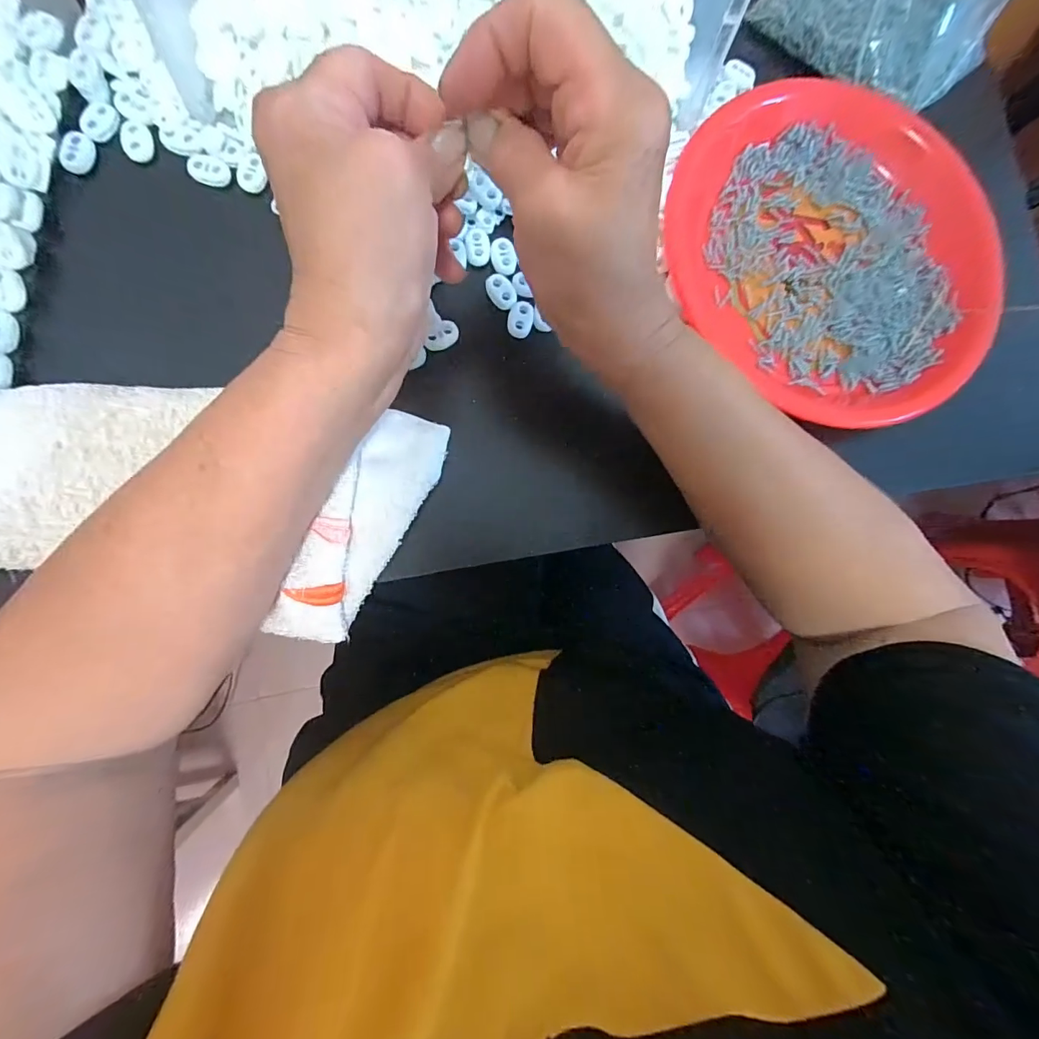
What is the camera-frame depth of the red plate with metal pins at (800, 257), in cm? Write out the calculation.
Edge pixels: (831, 79), (831, 428)
Real span across the view ≈ 23.1 cm
Span in the image = 428 - 79 = 349 px
Focal length ≈ 460 px
Distance = focal length · real span / span in the image = 460 · 23.1 / 349 = 30.4 cm
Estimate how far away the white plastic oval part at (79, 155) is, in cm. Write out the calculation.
Edge pixels: (78, 131), (78, 175)
Real span across the view ≈ 2.5 cm
Span in the image = 175 - 131 = 44 px
Distance = focal length · real span / span in the image = 460 · 2.5 / 44 = 26.1 cm
